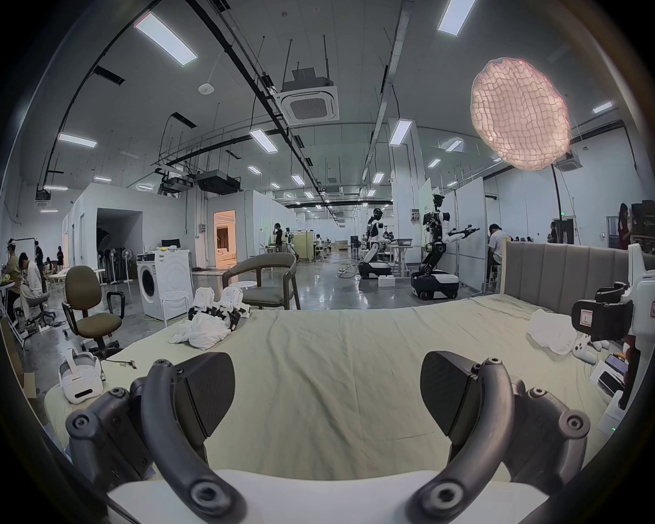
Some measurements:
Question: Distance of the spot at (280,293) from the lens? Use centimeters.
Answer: Looks like 151.1 centimeters.

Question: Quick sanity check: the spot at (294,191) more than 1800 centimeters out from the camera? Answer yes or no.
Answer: No

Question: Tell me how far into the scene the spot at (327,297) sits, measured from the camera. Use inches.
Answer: I'd estimate 122.1 inches.

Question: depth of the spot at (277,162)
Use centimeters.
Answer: Maybe 698.0 centimeters.

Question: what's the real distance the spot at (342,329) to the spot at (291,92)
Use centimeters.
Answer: 334.3 centimeters

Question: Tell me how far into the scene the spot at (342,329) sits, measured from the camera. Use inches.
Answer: Estimated at 31.2 inches.

